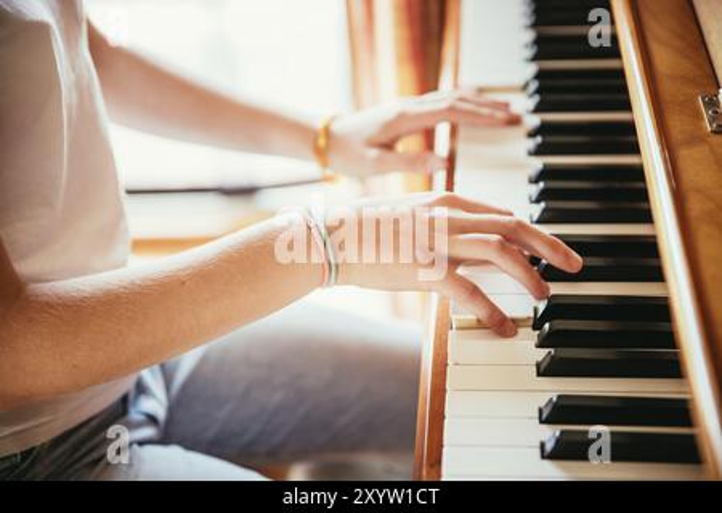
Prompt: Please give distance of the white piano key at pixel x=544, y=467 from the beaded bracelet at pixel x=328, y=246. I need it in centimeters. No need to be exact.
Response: 19 cm.

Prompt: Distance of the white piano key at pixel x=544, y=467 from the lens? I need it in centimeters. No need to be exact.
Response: 61 cm.

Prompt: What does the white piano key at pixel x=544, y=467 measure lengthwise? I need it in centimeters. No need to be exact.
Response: 15 cm.

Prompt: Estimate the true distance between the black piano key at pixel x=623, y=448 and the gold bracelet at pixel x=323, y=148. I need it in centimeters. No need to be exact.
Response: 43 cm.

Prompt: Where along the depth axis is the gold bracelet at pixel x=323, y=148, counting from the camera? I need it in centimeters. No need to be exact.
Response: 93 cm.

